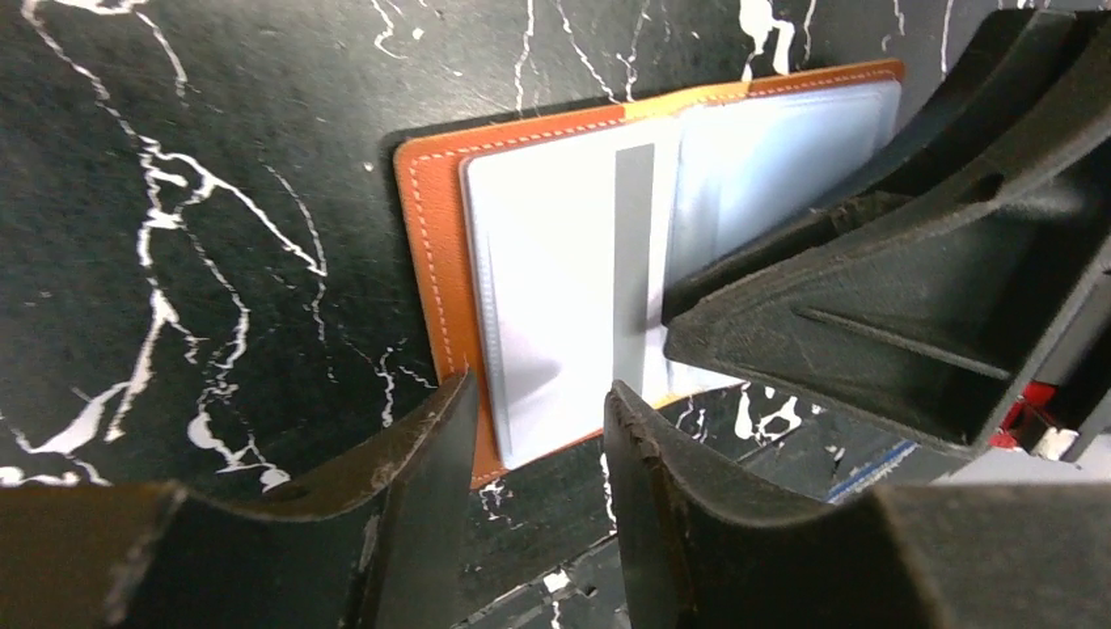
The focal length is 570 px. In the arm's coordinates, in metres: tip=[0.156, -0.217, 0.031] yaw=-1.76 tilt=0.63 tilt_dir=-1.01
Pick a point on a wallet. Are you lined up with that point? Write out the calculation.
Wallet: pixel (573, 209)
Where the gripper would land, going straight down: (522, 372)
Gap right in the image ≈ 0.014 m
Gap up in the image ≈ 0.044 m
Image right, in the arm's axes = (cos(yaw), sin(yaw)) = (cos(-1.76), sin(-1.76)) = (-0.188, -0.982)
Image up, in the arm's axes = (-sin(yaw), cos(yaw)) = (0.982, -0.188)
Move = gap right × image right + gap up × image up = 0.014 × (-0.188, -0.982) + 0.044 × (0.982, -0.188) = (0.041, -0.022) m
Target = tip + move = (0.156, -0.217) + (0.041, -0.022) = (0.197, -0.239) m
Distance to move = √(0.041² + (-0.022)²) = 0.047 m
Lined up (within 0.02 m)? 0.047 ≥ 0.02, so no
